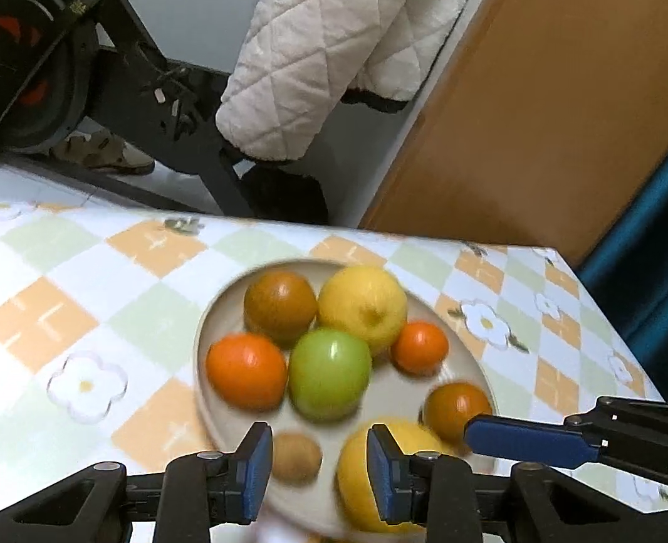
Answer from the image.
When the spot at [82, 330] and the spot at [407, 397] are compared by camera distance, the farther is the spot at [407, 397].
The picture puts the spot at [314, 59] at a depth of 62 cm.
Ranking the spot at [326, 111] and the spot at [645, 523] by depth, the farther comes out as the spot at [326, 111].
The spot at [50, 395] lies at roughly 20 cm from the camera.
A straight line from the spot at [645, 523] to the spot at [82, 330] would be 27 cm long.
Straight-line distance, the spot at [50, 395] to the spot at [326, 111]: 60 cm.
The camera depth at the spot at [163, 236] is 33 cm.
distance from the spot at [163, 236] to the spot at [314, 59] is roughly 41 cm
